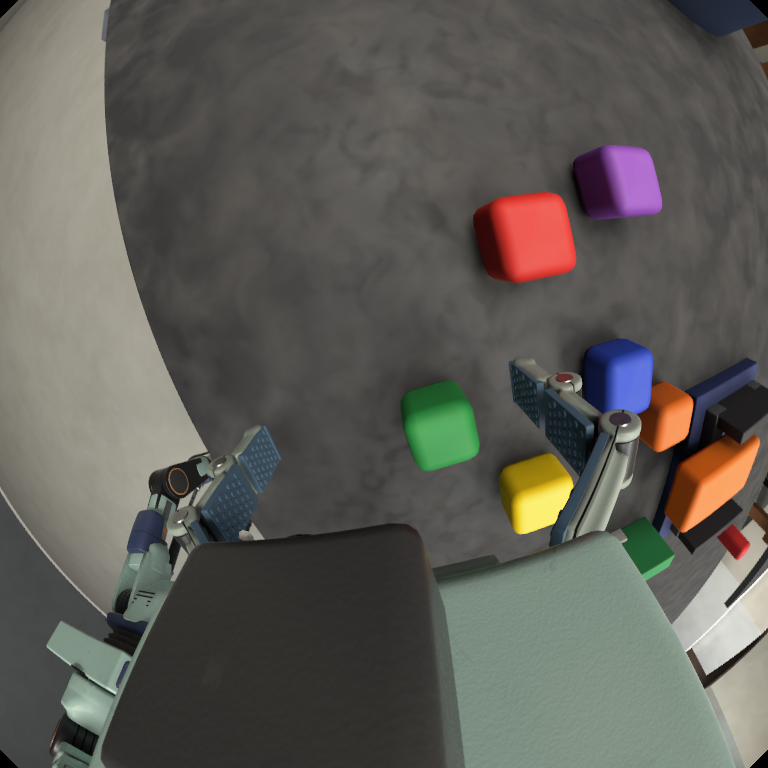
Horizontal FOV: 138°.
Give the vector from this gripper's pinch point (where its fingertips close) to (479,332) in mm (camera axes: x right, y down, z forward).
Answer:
(65, -52, 44)

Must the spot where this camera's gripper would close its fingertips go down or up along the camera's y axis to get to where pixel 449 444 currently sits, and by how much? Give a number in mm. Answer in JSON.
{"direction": "down", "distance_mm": 21}

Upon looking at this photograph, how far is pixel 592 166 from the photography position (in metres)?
0.142

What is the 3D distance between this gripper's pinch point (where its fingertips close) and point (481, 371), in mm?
92

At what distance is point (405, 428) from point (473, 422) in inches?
1.65

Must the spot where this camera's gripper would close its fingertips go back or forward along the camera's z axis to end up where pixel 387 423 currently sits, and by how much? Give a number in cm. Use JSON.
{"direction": "forward", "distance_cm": 6.9}

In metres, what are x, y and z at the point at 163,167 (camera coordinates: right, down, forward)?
(-0.168, -0.165, 0.162)

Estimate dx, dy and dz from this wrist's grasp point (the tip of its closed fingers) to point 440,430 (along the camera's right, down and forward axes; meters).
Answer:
(0.031, 0.012, 0.015)

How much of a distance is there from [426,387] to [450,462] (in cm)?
5.4

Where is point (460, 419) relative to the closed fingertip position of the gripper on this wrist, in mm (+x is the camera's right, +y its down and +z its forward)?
(43, 5, 13)

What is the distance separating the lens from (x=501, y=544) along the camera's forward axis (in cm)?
29.8

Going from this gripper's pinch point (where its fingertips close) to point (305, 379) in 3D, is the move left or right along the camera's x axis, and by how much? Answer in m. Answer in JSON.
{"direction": "left", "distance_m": 0.059}

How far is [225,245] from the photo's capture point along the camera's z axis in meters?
0.190

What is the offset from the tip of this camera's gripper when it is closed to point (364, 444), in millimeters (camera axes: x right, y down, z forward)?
(-17, 31, 76)

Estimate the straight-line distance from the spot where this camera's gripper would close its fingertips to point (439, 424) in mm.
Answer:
35

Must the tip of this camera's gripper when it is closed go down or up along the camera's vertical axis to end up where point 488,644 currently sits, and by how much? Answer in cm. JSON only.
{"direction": "down", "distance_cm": 1.8}

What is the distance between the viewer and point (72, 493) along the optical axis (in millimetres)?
1430

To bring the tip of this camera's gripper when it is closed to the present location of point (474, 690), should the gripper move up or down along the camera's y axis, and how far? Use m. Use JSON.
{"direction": "down", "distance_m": 0.021}

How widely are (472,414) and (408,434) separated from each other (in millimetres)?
41

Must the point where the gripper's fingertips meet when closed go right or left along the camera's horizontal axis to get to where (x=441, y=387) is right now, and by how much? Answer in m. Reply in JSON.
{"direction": "right", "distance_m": 0.036}
